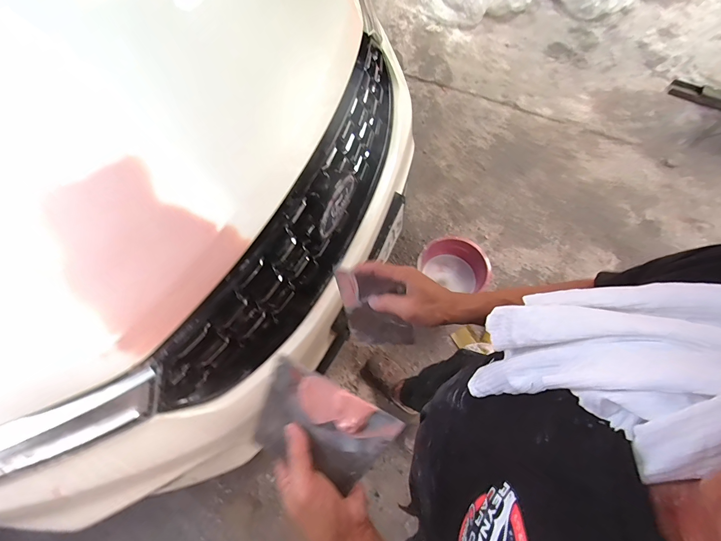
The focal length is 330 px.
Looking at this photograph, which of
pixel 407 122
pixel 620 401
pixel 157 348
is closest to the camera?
pixel 620 401

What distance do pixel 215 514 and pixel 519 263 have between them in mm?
1611

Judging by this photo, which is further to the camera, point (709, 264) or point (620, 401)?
point (709, 264)

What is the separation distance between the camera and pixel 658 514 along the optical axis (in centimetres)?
17.1

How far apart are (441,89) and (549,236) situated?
1.114 m

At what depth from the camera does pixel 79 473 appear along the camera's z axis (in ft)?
1.849

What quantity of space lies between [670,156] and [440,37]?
1621 mm

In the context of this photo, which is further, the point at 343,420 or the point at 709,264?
the point at 343,420

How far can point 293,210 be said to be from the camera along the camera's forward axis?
63.2cm

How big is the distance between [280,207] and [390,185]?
0.400 metres

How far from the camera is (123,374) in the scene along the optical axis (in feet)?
1.707

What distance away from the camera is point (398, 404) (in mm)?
1303

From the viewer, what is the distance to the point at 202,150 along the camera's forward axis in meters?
0.816

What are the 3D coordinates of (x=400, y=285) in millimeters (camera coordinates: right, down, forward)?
(50, 19, 420)

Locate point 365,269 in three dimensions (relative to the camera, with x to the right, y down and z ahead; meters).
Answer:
(0.007, -0.002, 0.431)

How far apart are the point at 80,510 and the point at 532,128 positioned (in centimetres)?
236.2

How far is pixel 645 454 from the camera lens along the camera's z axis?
6.81 inches

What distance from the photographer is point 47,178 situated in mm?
737

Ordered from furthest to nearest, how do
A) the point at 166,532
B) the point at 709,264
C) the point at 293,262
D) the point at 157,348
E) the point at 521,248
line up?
1. the point at 521,248
2. the point at 166,532
3. the point at 293,262
4. the point at 157,348
5. the point at 709,264

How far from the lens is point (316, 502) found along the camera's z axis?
0.297 m

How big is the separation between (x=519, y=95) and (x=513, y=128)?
1.089 feet

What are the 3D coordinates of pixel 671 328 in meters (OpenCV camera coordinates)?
(0.190, 0.035, 0.202)

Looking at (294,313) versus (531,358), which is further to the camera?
(294,313)
